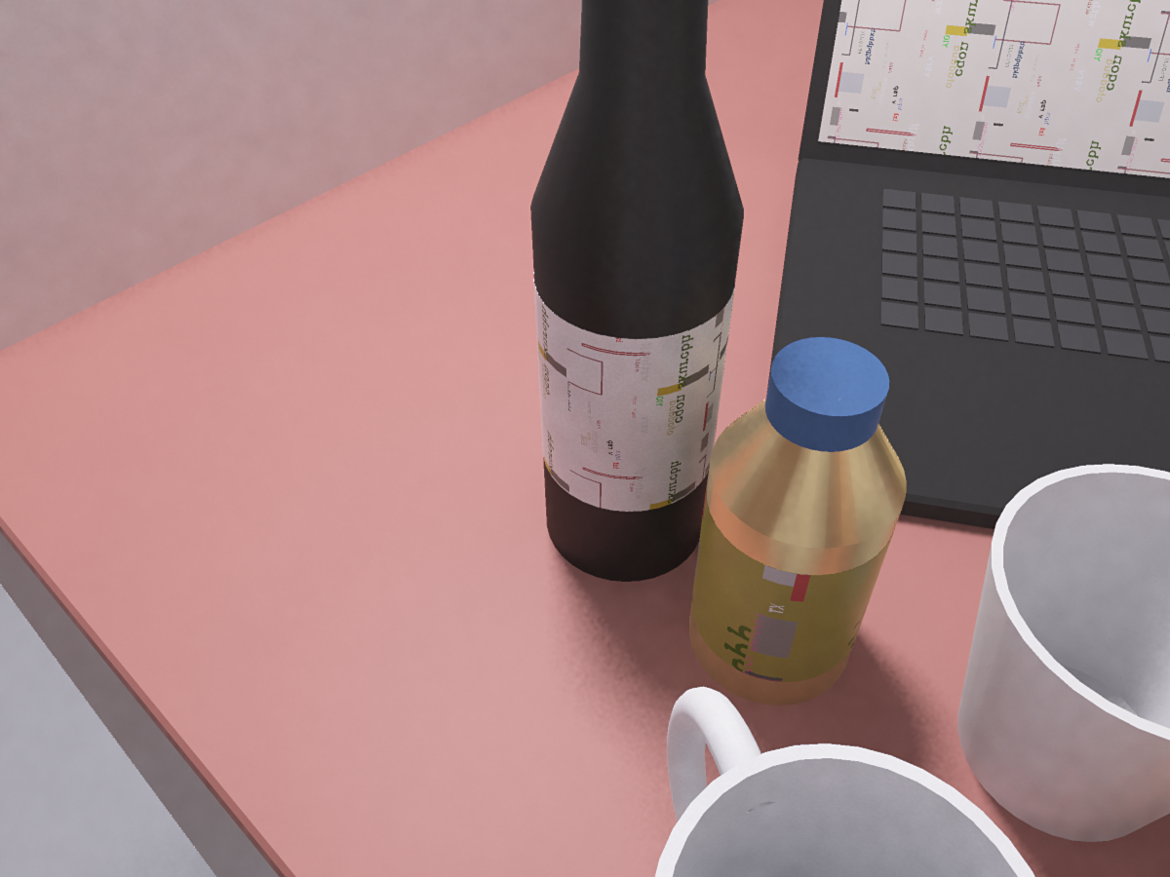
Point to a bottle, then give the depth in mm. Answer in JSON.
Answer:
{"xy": [796, 525], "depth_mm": 262}

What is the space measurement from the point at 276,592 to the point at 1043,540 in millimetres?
256

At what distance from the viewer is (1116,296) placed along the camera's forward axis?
1.476 ft

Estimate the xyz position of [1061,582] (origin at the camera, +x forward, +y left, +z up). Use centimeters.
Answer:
(30.8, -14.8, -4.5)

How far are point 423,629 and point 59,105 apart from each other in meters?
0.270

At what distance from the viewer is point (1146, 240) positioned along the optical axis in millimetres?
480

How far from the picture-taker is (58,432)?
41.1 cm

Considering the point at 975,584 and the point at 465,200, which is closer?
the point at 975,584

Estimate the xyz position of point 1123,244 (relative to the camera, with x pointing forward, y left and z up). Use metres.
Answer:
(0.479, -0.261, 0.094)

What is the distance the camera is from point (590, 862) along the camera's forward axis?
11.39 inches

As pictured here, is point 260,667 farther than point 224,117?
No

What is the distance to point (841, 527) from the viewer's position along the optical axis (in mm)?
262

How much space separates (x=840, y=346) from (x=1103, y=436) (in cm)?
18.8

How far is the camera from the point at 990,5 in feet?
1.615

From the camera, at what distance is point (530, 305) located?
0.468 metres

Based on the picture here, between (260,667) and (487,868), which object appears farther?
(260,667)

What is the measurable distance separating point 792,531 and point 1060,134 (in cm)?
35.6

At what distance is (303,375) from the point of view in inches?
17.11
